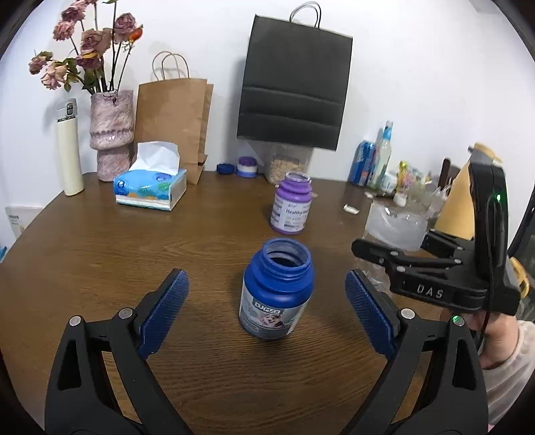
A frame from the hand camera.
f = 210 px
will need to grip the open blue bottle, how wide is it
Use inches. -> About 2 in
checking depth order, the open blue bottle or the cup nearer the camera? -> The open blue bottle
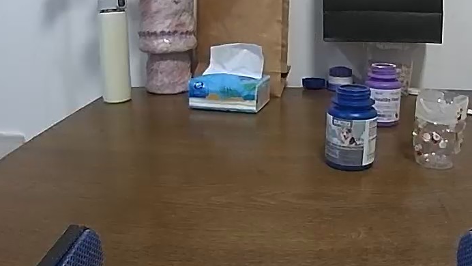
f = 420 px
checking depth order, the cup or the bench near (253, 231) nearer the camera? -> The bench
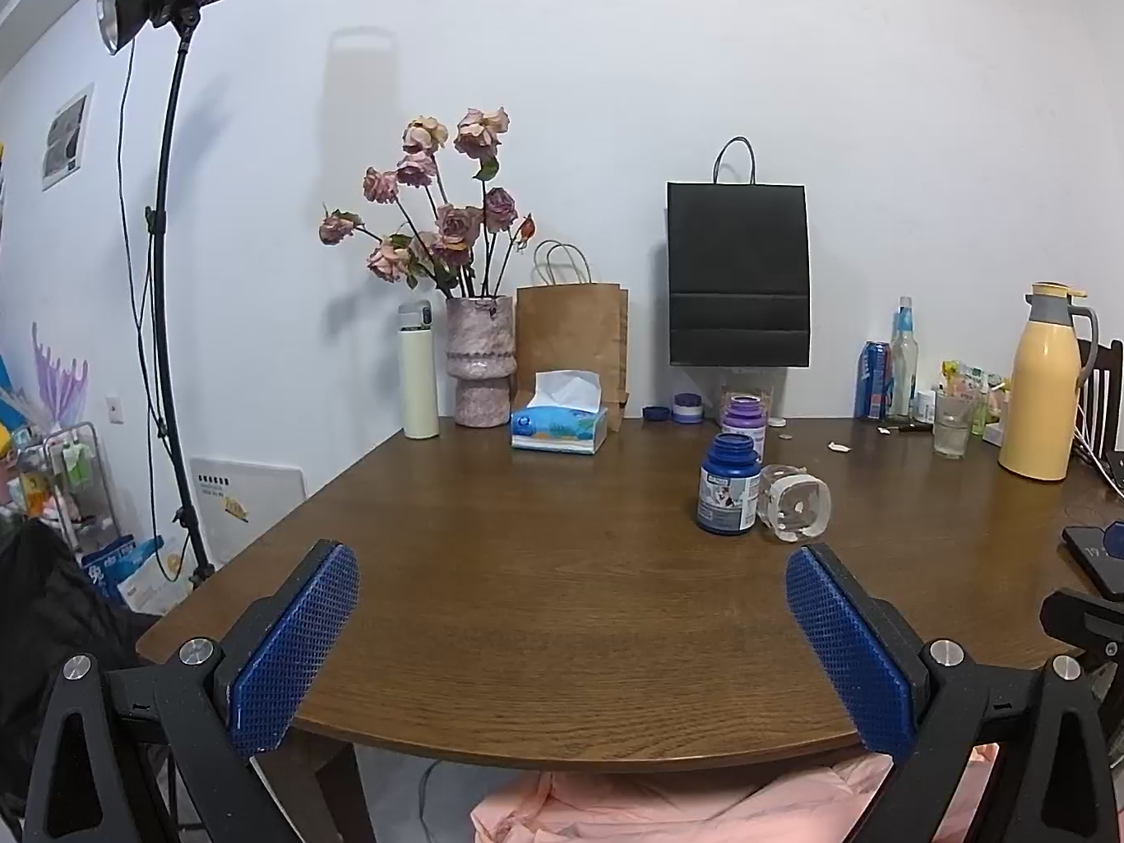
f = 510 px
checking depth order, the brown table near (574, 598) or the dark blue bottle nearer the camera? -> The brown table
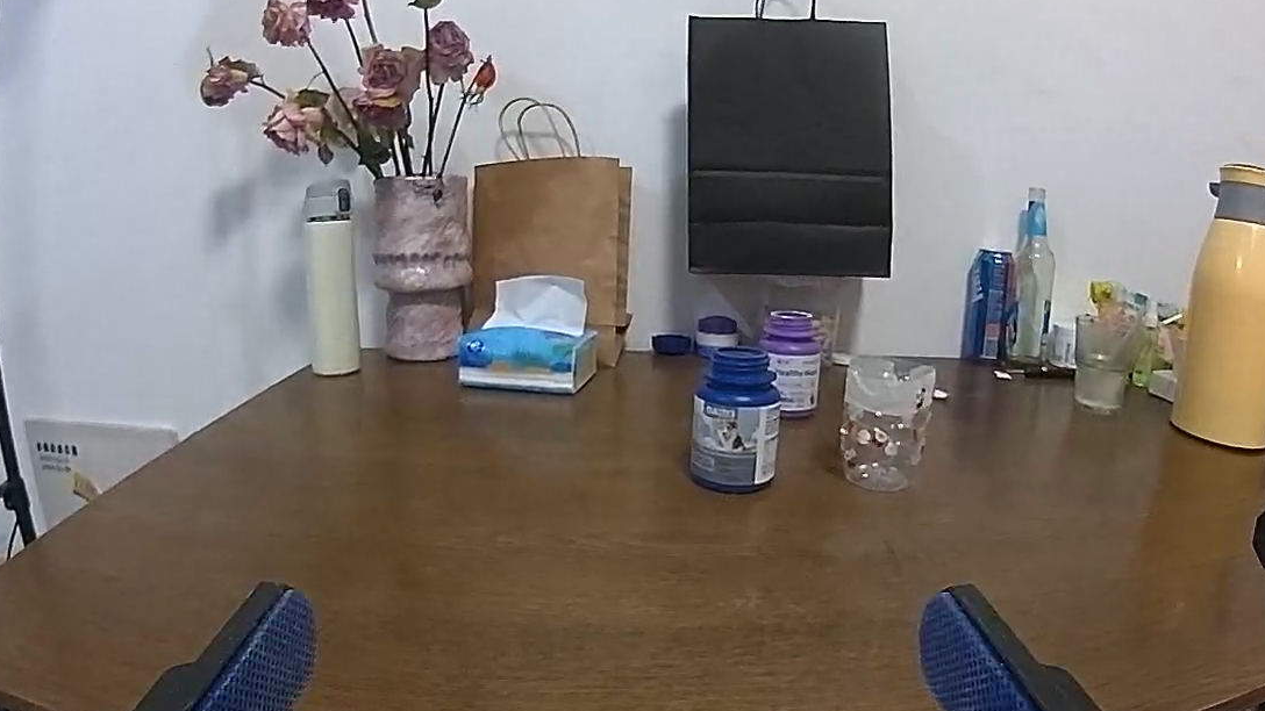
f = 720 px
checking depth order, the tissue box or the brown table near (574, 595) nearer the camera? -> The brown table
